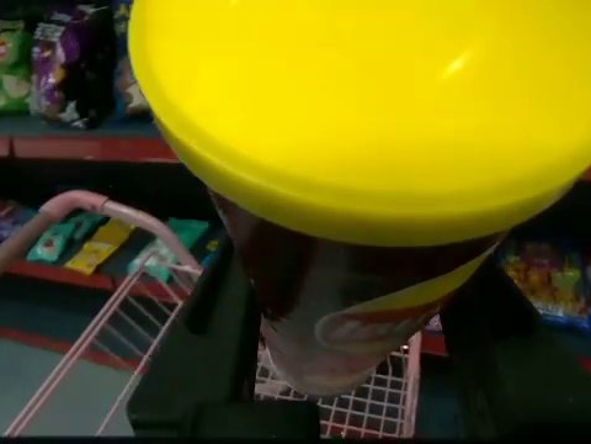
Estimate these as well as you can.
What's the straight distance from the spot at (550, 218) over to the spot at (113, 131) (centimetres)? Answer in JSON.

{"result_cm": 88.7}

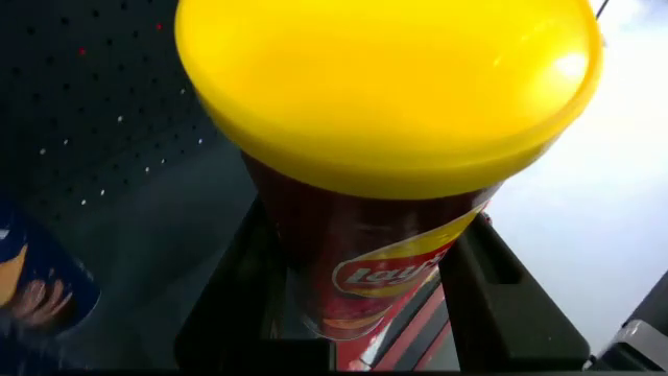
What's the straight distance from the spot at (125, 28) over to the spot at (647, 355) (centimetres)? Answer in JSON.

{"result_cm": 70.5}

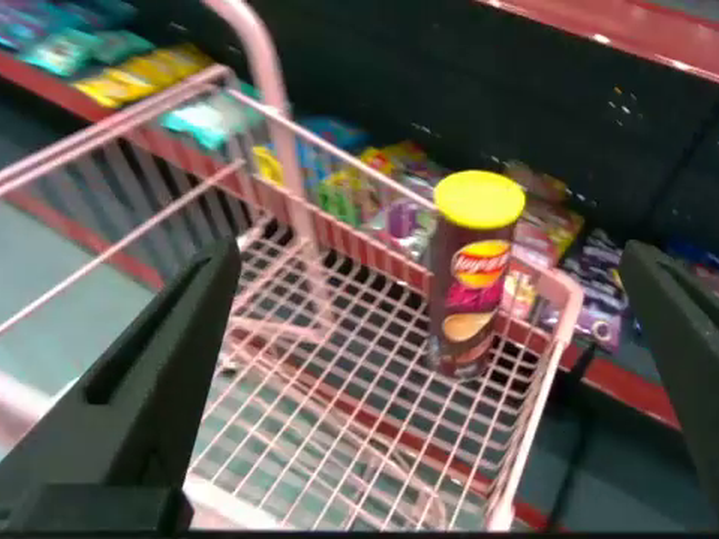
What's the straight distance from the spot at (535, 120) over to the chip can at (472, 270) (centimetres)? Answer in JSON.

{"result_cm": 51.4}

